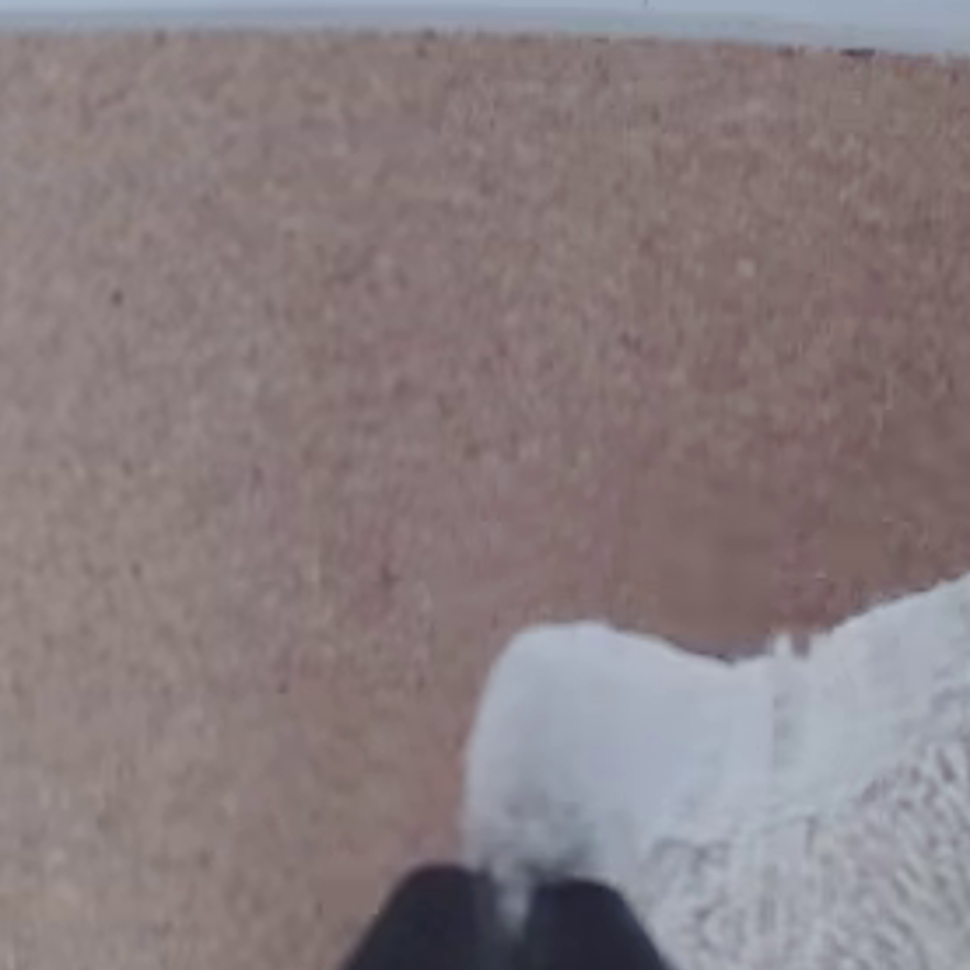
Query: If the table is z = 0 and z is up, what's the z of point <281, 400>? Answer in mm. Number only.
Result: 0
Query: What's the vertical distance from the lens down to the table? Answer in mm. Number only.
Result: 203
